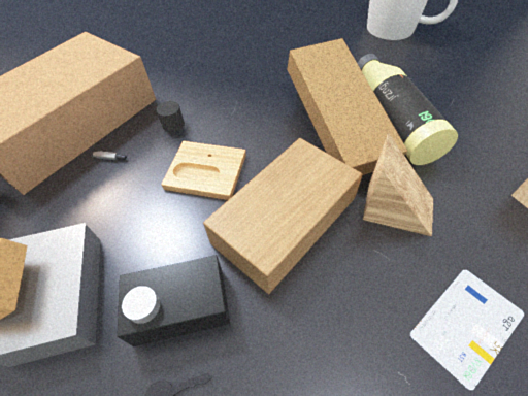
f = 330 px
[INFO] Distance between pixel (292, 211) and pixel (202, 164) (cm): 13.5 centimeters
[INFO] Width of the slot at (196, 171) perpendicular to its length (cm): 2.4 centimeters
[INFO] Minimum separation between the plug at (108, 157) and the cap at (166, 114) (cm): 6.0 centimeters
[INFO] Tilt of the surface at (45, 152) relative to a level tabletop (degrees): 90 degrees
